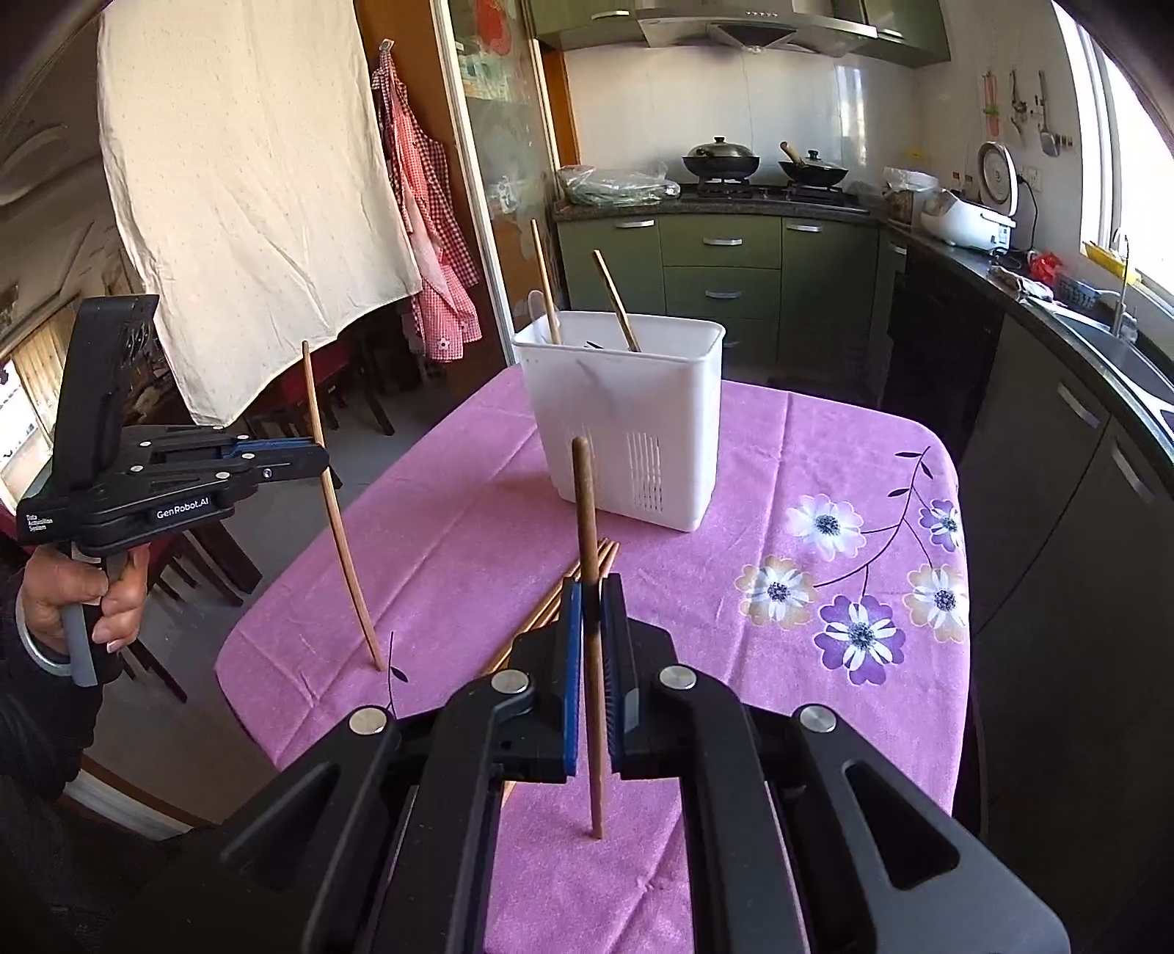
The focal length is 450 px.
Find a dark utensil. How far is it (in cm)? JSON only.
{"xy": [715, 160], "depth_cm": 138.0}
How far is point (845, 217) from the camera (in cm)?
126.3
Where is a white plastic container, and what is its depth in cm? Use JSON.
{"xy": [650, 409], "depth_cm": 29.2}
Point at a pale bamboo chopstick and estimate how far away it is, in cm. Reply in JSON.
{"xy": [368, 634], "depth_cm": 29.1}
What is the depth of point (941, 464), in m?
0.36
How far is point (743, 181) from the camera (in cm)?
149.6
